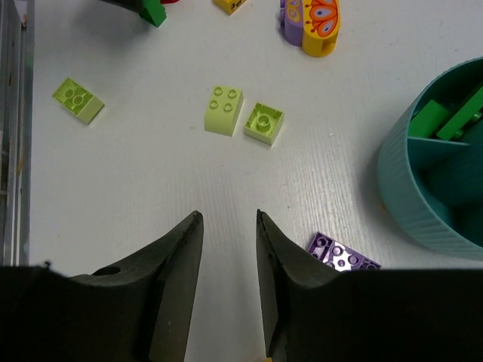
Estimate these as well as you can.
In comparison with the round teal ribbed plastic bowl seen at column 423, row 219, is the lime green studded brick seen at column 76, row 99 positioned left or right in the photo?
left
To bring the round teal ribbed plastic bowl seen at column 423, row 219 over to the lime green studded brick seen at column 76, row 99, does the robot need to move it down or up in the image?
up
